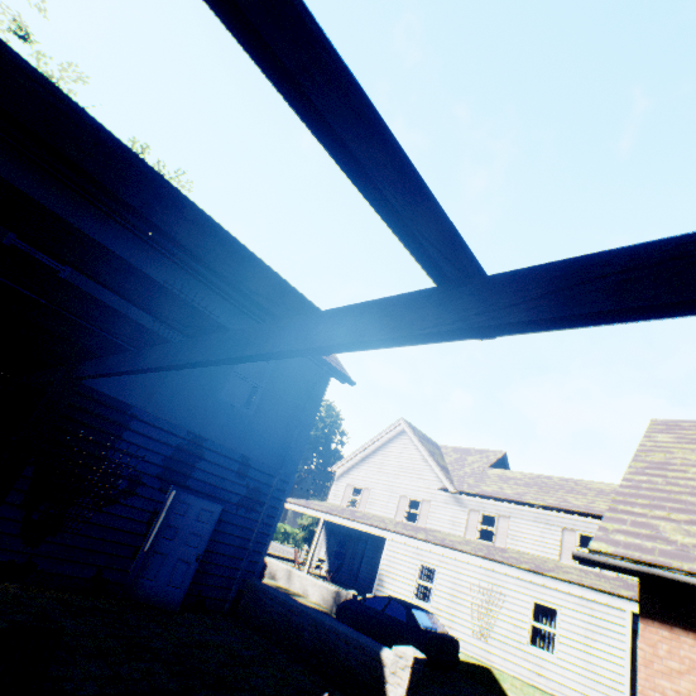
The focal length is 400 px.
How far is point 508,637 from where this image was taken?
1427cm

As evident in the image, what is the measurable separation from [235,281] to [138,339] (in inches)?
63.4

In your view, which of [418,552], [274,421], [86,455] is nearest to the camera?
[86,455]

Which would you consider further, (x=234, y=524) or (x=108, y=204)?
(x=234, y=524)

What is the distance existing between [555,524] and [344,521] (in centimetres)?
1083

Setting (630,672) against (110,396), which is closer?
(110,396)

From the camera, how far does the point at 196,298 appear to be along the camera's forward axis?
9986mm

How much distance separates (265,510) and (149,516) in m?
2.88

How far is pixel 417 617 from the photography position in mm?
12883

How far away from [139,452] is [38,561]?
2.38 meters

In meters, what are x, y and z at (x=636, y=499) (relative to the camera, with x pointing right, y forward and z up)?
(5.13, 6.88, -2.70)

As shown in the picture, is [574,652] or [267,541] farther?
[574,652]

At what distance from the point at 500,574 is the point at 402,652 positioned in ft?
35.0

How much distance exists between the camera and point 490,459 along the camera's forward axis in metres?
27.5

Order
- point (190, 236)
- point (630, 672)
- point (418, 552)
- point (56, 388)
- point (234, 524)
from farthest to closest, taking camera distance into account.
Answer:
point (418, 552)
point (630, 672)
point (234, 524)
point (56, 388)
point (190, 236)

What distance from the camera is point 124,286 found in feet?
6.66

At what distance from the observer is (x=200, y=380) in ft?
32.4

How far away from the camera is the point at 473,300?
40.9 inches

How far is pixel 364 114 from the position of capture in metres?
0.91

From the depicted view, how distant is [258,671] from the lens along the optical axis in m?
6.74

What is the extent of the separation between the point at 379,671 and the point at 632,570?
15.3 ft

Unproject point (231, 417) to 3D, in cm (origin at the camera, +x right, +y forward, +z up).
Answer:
(-292, 1036, -178)

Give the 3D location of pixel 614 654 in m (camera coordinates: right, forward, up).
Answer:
(8.49, 12.20, -9.77)
